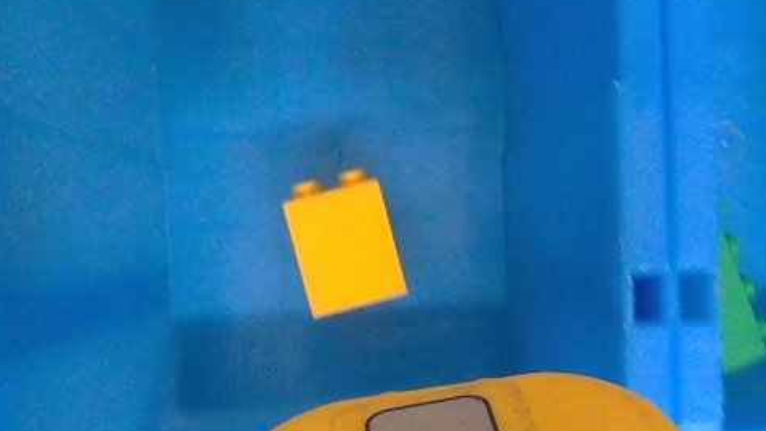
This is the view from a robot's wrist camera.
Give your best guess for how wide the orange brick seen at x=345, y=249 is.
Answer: About 3.2 centimeters across.
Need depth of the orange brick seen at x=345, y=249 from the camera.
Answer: About 20.1 centimeters from the camera.
